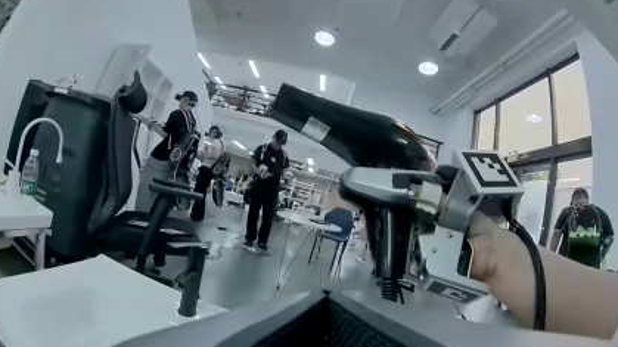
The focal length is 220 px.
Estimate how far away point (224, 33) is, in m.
5.155
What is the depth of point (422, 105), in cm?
588.5
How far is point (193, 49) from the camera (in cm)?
289.8
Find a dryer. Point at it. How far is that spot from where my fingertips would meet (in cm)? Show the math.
Where the fingertips would meet: at (337, 288), depth ≈ 11.0 cm
Dryer: at (342, 127), depth ≈ 24.8 cm
Ahead = object depth − fingertip depth = 24.8 − 11.0 = 13.8 cm
Right of the fingertips ≈ 1.5 cm
Down from the fingertips ≈ -12.0 cm
Straight-line distance = √(ahead² + right² + down²) = √(13.8² + 1.5² + (-12.0)²) = 18.3 cm
